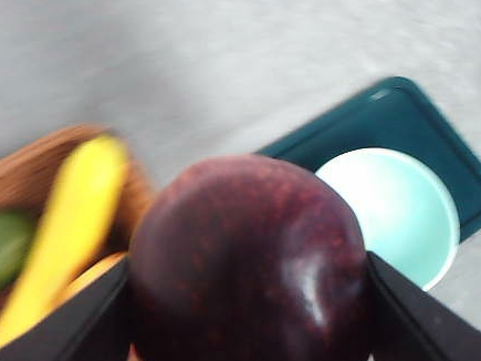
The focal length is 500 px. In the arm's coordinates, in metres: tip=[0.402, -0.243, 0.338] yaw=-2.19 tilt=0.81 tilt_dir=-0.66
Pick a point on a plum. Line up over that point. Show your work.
Plum: pixel (250, 280)
Going straight down, the gripper lands at: (255, 268)
Gap right in the picture ≈ -0.003 m
Gap up in the picture ≈ -0.010 m
Picture right, in the arm's axes = (cos(yaw), sin(yaw)) = (cos(-2.19), sin(-2.19)) = (-0.580, -0.814)
Picture up, in the arm's axes = (-sin(yaw), cos(yaw)) = (0.814, -0.580)
Move = gap right · picture right + gap up · picture up = -0.003 · (-0.580, -0.814) + (-0.010) · (0.814, -0.580) = (-0.006, 0.008) m
New position = tip + move = (0.402, -0.243) + (-0.006, 0.008) = (0.396, -0.235) m
Length of the move = √((-0.006)² + 0.008²) = 0.010 m
Lined up to begin with (within 0.02 m)? 0.010 < 0.02, so yes
